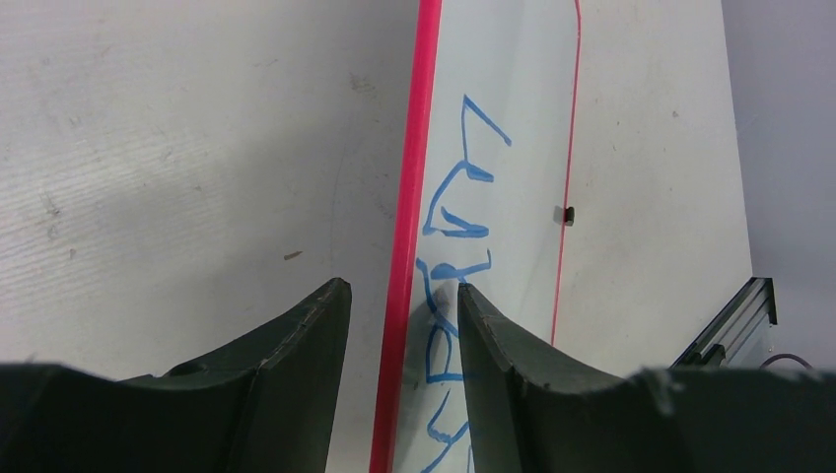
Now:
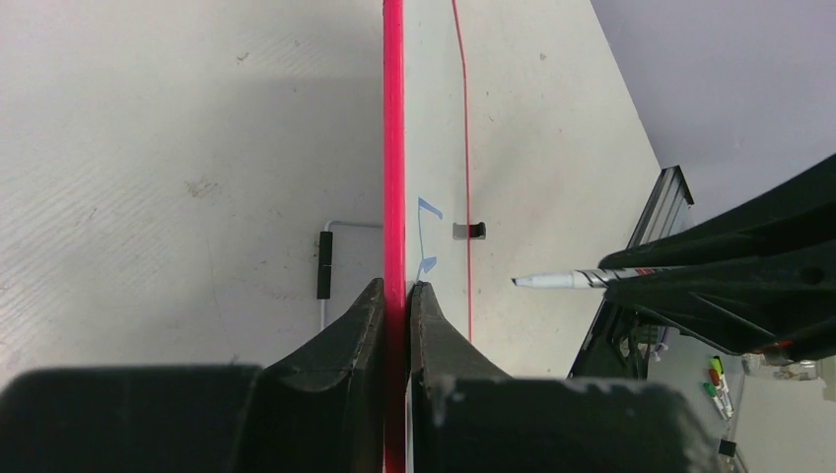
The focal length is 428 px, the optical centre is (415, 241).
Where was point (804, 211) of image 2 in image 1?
moved
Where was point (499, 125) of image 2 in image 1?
[619, 156]
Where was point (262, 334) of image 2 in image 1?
[359, 237]
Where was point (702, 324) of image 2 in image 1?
moved
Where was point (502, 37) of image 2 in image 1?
[645, 80]
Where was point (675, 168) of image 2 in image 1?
[767, 280]
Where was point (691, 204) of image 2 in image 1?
[773, 324]
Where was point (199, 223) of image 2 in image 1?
[348, 111]
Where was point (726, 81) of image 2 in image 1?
out of view
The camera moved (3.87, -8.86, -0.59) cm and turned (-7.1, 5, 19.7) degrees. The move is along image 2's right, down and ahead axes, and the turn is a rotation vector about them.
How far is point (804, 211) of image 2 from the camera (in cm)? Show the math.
In image 1: it moved, so can't triangulate
Depth ≈ 19.2 cm
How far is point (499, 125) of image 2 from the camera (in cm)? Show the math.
In image 1: (619, 156)
Lens distortion: small
Without the rotation = (619, 156) rotated by (7.1, -5, -19.7) degrees = (534, 45)
Disparity in y = 45 − 125 = -80 px
Pixels from centre = 45 − 241 = -196 px
Depth = (focal length × move down − pixels from centre × move ahead) ÷ disparity = (428 × (-8.86) − (-196) × (-0.59)) ÷ (-80) = (-3792.08 − 115.64) ÷ (-80) = -3907.72 ÷ (-80) = 48.8 cm
